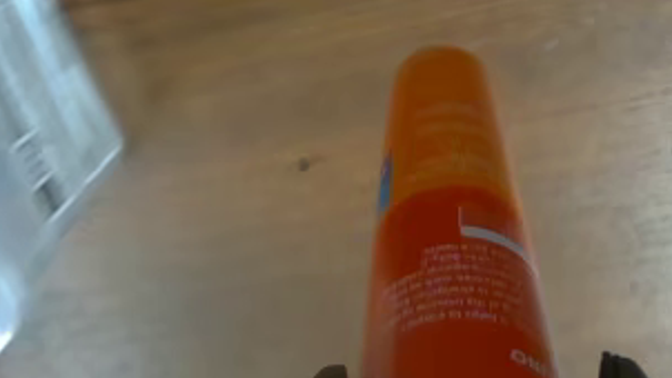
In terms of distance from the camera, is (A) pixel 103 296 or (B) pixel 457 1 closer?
(B) pixel 457 1

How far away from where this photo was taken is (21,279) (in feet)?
0.69

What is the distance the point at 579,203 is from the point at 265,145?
0.12 meters

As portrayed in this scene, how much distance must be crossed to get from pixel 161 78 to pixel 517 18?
132mm

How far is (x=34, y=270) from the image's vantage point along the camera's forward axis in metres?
0.22

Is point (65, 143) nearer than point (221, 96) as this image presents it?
Yes

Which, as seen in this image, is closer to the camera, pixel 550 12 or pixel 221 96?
pixel 550 12

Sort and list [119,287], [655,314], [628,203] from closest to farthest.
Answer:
[628,203], [655,314], [119,287]

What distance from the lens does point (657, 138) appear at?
0.26 m

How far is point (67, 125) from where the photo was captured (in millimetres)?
257

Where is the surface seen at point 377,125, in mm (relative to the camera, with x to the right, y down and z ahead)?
(16, -24, 273)

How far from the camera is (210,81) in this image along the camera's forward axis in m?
0.28

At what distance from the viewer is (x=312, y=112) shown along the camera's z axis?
0.28 m

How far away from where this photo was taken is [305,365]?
33.4cm

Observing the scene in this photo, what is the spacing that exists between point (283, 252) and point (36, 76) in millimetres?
115

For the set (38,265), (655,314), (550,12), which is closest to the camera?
(38,265)

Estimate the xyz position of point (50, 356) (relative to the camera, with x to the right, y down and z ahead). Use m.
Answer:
(-0.126, 0.075, 0.351)

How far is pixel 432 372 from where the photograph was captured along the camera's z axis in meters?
0.09

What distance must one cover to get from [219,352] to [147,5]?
0.512 feet

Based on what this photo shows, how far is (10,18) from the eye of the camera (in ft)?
0.78

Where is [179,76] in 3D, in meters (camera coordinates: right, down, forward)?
(-0.056, -0.042, 0.276)

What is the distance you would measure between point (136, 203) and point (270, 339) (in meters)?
0.08

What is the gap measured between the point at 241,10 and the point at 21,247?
0.10m
